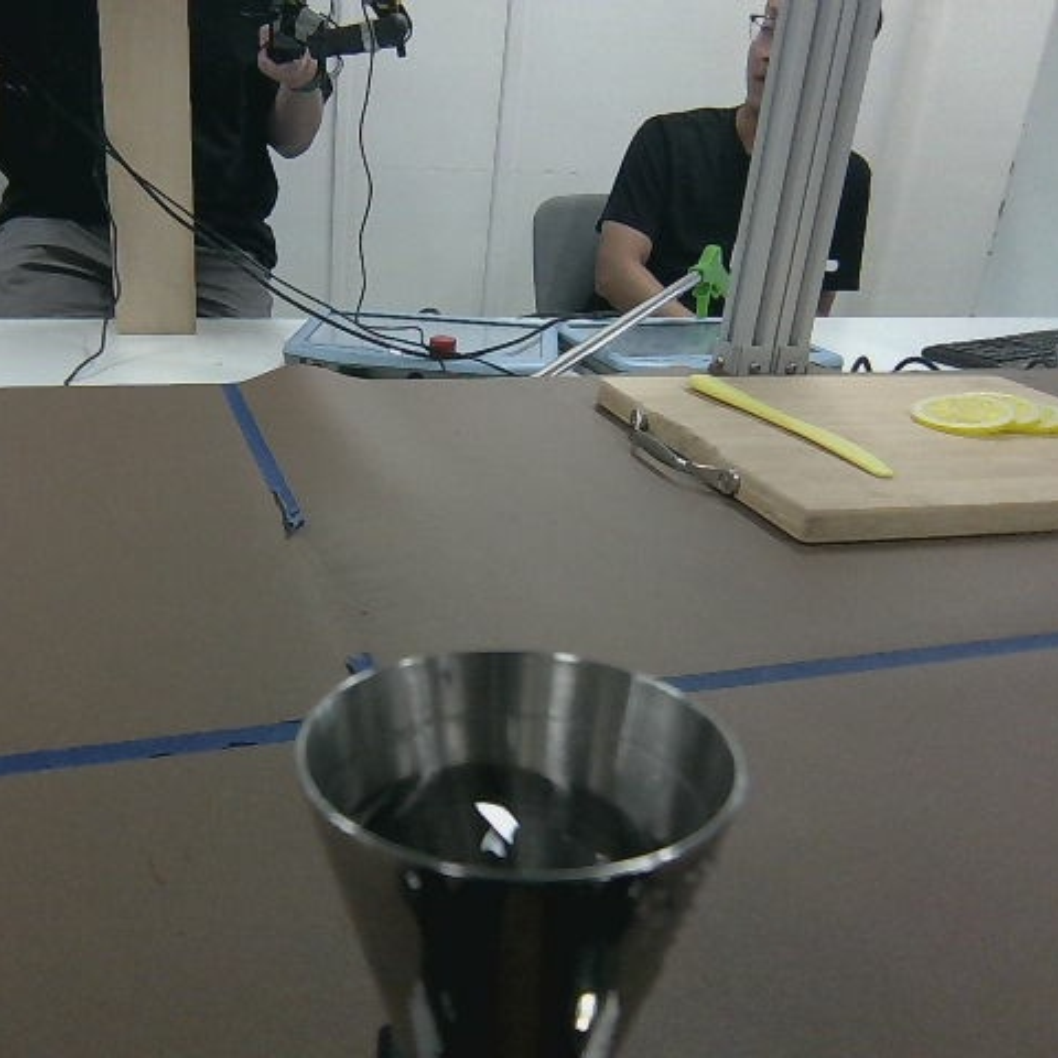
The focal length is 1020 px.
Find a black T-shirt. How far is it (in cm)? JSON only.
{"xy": [677, 188], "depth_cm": 184.3}
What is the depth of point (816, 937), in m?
0.255
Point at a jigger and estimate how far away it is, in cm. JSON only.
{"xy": [521, 810], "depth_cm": 17.1}
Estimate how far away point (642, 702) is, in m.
0.171
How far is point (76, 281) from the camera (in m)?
1.404
